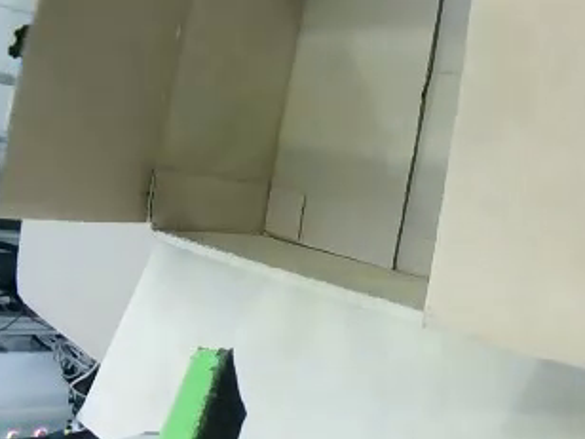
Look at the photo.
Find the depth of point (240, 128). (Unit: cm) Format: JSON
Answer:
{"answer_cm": 47.1}
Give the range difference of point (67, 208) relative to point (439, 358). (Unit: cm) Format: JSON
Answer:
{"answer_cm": 9.9}
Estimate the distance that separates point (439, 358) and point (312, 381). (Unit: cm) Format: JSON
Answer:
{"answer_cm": 6.6}
